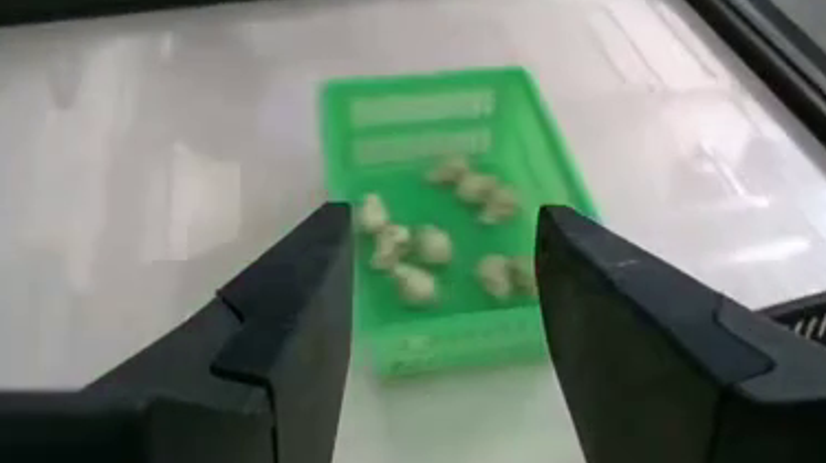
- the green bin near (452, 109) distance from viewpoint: 0.389 m
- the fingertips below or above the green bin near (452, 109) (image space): below
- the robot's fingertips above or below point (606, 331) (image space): above
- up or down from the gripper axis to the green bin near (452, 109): down
